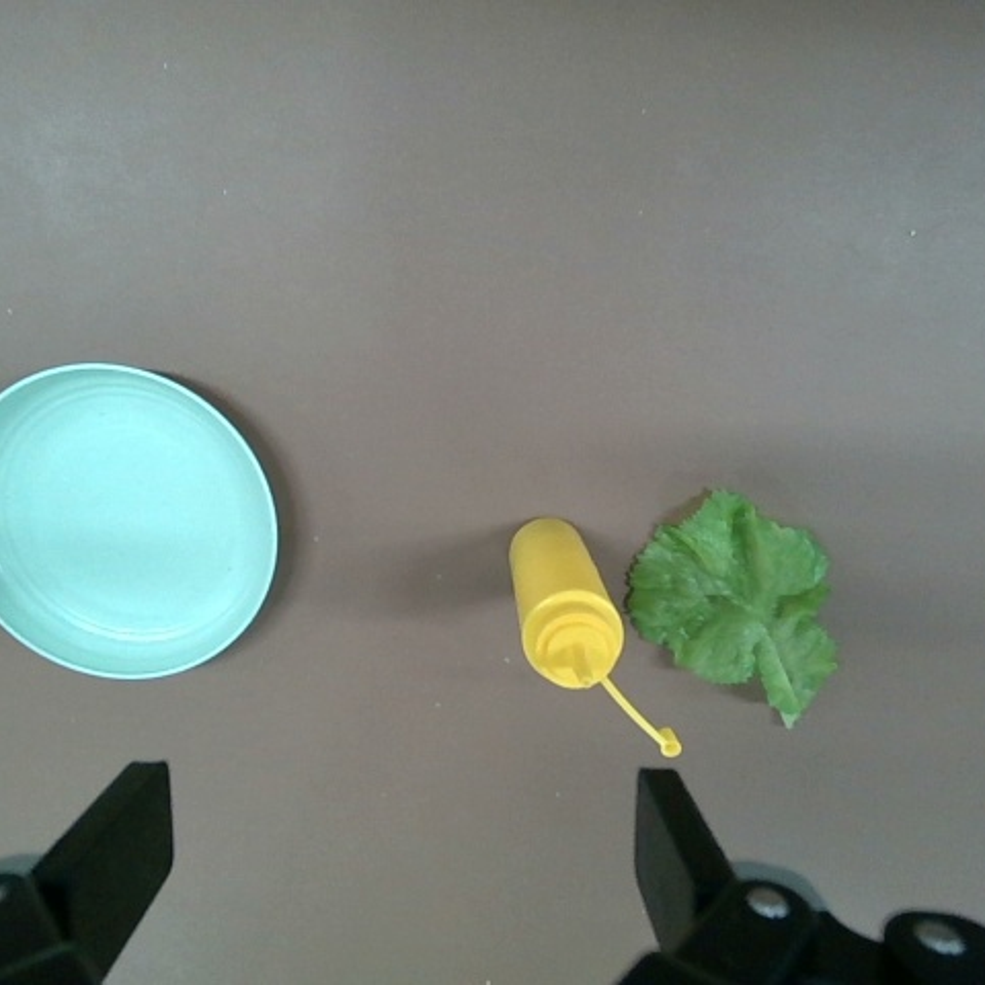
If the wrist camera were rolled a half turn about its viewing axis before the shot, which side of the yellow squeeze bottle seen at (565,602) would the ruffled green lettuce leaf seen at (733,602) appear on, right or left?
Left.
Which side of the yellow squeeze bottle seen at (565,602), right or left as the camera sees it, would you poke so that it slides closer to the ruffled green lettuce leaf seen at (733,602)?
Left.
